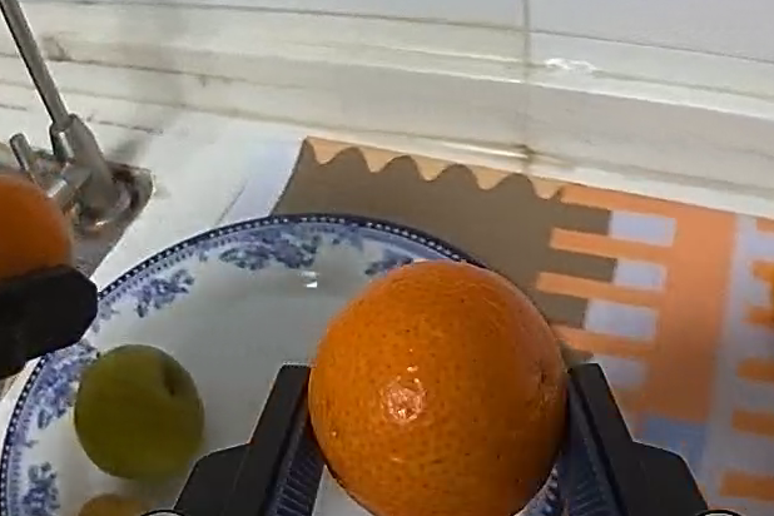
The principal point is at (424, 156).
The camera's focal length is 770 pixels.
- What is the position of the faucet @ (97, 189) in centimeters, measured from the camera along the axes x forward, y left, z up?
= [38.5, 18.3, -0.7]
